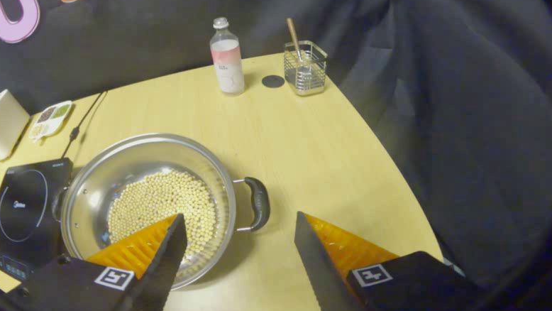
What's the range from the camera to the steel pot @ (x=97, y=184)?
28.9 centimetres
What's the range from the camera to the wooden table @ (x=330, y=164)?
39.1 centimetres
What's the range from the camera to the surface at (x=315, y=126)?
44.6 centimetres
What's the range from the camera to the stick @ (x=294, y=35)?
46.8 centimetres
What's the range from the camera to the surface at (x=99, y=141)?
40.9 centimetres
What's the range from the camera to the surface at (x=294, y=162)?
39.5 centimetres
